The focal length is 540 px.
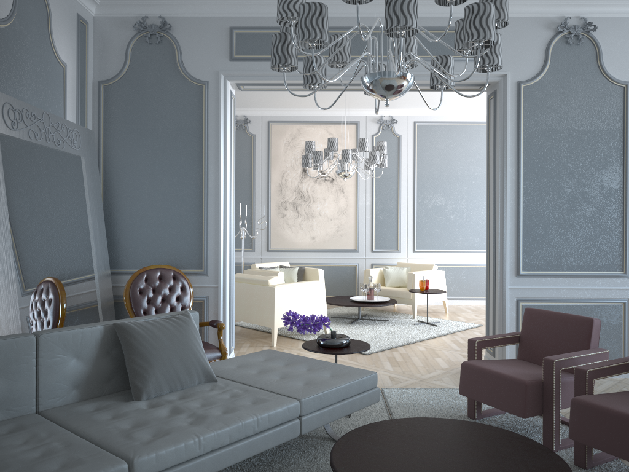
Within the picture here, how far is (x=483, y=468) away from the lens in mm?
1972

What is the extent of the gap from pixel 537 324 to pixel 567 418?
538 millimetres

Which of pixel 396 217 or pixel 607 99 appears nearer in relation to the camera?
pixel 607 99

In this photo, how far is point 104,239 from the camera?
3.91m

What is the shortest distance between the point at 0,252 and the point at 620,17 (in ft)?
14.3

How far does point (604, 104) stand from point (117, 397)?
3793 millimetres

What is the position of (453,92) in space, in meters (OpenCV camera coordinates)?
(1.69, -1.63, 6.65)

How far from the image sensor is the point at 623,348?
402cm

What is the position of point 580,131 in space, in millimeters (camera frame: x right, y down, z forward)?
(1959, -702, 4016)

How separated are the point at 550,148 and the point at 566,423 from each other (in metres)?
1.97

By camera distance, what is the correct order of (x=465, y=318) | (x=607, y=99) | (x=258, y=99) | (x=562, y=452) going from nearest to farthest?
(x=562, y=452) < (x=607, y=99) < (x=465, y=318) < (x=258, y=99)

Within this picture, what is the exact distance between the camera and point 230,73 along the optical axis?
159 inches

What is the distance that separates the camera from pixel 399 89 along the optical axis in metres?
2.28

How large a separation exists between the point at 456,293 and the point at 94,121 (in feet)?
17.7

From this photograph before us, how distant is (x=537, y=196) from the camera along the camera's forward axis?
4.02m

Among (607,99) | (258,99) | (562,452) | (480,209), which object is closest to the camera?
(562,452)

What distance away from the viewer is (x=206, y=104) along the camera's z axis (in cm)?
403

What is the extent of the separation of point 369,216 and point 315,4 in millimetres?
5779

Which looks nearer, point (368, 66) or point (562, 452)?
point (368, 66)

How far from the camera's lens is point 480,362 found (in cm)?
300

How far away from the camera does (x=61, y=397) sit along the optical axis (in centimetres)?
225

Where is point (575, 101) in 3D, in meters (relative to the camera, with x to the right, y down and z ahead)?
(1.93, -0.92, 4.01)

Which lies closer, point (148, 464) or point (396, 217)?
point (148, 464)
